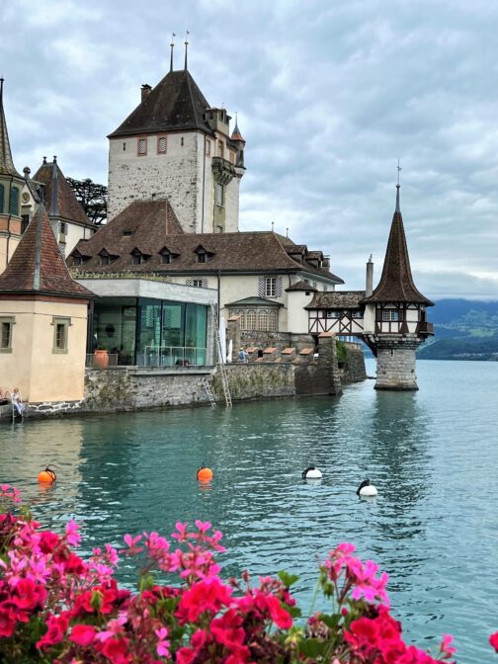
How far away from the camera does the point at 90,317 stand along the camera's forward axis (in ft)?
129

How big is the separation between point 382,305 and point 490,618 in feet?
159

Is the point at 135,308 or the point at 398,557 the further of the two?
the point at 135,308

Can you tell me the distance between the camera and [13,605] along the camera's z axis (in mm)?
3385

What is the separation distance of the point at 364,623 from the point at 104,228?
208 ft

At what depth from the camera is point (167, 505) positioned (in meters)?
16.6

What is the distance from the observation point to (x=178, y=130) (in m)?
66.5

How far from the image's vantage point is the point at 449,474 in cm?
2215

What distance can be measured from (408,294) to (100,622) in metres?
55.6

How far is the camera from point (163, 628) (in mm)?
3002

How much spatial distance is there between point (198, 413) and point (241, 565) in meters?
25.4

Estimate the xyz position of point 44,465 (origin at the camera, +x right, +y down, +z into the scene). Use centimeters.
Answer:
(-546, 358, 2082)

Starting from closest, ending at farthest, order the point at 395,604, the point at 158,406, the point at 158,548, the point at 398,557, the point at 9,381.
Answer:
1. the point at 158,548
2. the point at 395,604
3. the point at 398,557
4. the point at 9,381
5. the point at 158,406

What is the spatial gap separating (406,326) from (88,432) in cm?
3430

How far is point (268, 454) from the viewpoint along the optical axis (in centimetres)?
2484

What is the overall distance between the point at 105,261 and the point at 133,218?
6937 mm

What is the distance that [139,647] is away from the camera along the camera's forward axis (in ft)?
9.43

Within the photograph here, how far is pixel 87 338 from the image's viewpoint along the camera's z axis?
38.3 metres

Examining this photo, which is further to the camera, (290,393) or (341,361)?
(341,361)

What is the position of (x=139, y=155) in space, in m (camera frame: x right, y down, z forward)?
(-9.92, -16.07, 68.41)

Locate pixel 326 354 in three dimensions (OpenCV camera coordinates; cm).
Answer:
(559, 158, 5403)

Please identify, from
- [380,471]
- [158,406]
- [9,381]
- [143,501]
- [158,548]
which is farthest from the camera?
[158,406]

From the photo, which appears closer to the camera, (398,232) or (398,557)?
(398,557)
